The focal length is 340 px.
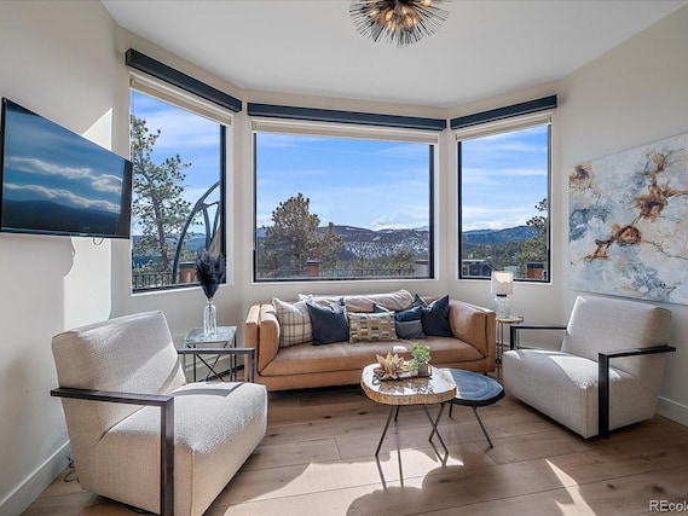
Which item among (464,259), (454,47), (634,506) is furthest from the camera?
(464,259)

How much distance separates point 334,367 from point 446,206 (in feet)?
8.58

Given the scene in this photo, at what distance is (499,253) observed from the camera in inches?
166

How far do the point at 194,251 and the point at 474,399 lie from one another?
288cm

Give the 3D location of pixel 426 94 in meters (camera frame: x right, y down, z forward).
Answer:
(0.95, -1.90, 4.01)

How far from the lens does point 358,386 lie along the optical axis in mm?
3357

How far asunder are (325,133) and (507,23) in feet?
6.72

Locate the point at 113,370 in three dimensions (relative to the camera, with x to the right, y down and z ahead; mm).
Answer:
(-1232, 599, 1819)

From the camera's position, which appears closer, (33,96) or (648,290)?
(33,96)

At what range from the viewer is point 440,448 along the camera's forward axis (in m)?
2.29

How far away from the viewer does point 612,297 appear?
3162 millimetres

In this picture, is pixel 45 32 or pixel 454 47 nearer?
pixel 45 32

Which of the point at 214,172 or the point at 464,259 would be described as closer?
the point at 214,172

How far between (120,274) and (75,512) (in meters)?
1.60

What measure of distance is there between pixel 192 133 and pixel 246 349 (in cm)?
229

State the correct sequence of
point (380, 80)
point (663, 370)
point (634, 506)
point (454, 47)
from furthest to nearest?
1. point (380, 80)
2. point (454, 47)
3. point (663, 370)
4. point (634, 506)

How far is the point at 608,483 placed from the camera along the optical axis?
1.95 metres

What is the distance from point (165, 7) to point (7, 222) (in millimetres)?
1965

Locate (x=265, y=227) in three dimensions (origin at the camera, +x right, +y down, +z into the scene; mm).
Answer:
(-933, -358, 4054)

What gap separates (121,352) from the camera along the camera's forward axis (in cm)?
192

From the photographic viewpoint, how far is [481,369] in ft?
11.0

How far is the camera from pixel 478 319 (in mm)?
3341

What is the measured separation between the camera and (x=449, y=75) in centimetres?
357
